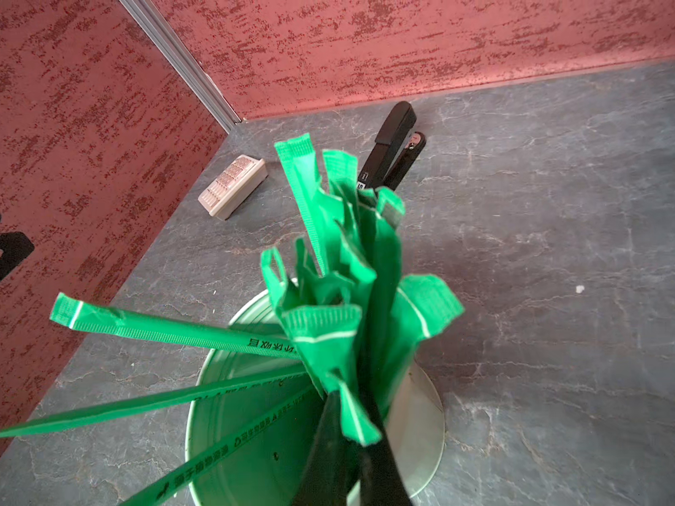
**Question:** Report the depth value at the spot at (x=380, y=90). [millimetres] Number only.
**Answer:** 506

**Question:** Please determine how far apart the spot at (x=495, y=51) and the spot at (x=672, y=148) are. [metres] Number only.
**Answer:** 0.237

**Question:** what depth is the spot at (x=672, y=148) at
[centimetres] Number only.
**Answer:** 24.9

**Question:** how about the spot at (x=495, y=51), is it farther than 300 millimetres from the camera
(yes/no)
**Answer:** Yes.

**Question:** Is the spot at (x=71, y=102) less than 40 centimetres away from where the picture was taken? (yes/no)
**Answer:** No.

